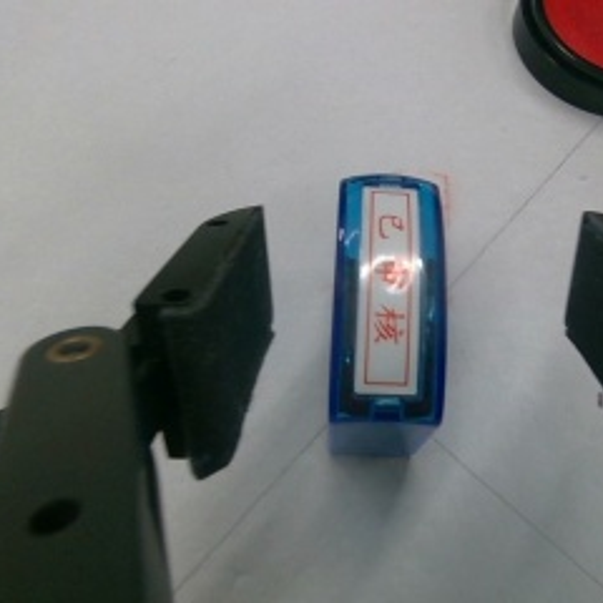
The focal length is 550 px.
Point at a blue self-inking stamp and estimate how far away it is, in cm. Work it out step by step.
Pixel: (390, 295)
Edges: (335, 315), (445, 315)
Span in pixels = 445 - 335 = 110 px
Real span ≈ 1.9 cm
Distance from the camera = focal length * real span / span in pixels = 550 * 1.9 / 110 = 9.5 cm
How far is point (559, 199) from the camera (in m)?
0.168
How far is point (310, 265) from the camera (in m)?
0.155
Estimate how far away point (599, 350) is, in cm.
9.9
